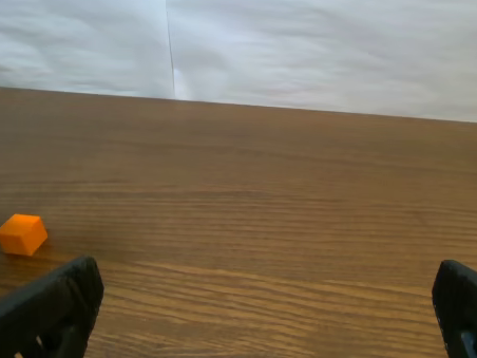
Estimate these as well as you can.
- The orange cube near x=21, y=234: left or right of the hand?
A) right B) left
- B
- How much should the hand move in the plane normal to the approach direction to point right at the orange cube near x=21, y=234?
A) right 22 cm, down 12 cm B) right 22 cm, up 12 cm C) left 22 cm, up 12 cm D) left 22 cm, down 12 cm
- D
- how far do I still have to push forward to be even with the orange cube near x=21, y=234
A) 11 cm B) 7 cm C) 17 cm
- C
